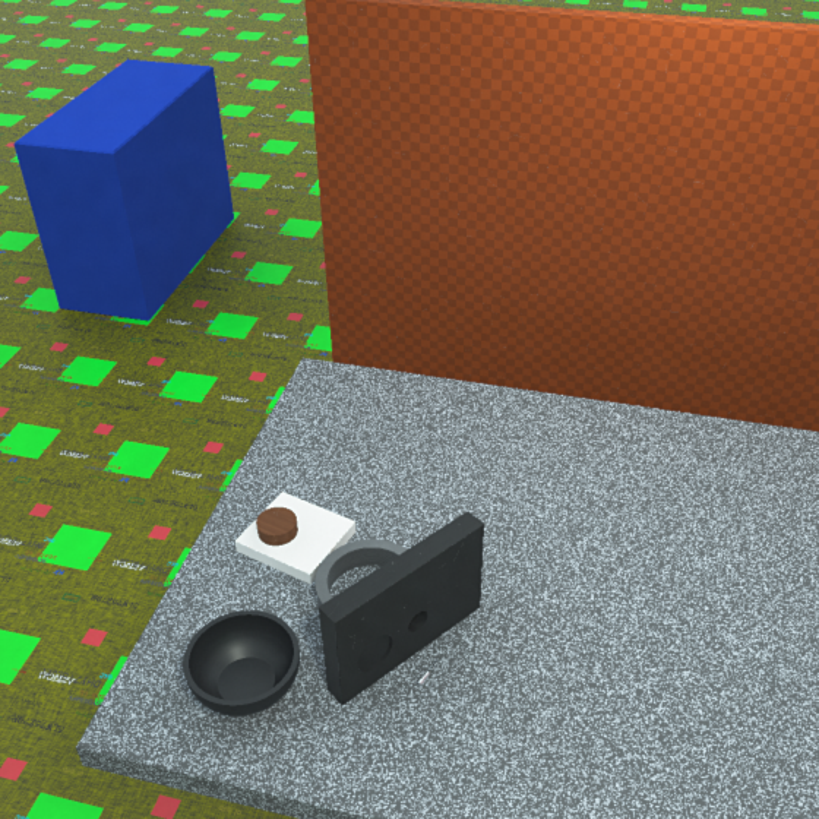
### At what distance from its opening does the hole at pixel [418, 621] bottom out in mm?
9

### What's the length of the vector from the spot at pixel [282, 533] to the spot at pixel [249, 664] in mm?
132

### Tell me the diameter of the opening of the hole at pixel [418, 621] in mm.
21

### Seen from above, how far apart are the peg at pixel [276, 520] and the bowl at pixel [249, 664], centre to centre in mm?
161

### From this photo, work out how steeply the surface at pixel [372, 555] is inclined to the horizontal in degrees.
89

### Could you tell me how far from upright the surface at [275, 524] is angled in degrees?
90

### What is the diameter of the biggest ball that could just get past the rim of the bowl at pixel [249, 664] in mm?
84

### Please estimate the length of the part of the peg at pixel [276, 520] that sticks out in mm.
14

